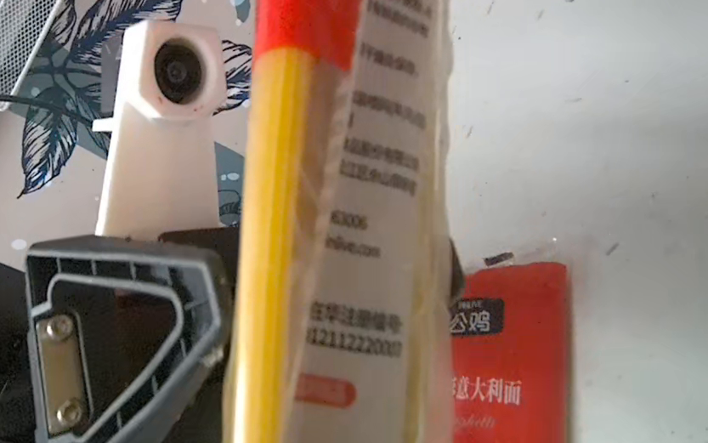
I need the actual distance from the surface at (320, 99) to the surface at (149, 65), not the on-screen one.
About 0.121 metres apart.
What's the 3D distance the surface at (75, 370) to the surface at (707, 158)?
Straight line: 0.307 metres.
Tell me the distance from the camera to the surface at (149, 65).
The camera is 0.185 metres from the surface at (149, 65).
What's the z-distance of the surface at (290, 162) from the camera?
Close to 0.085 metres.
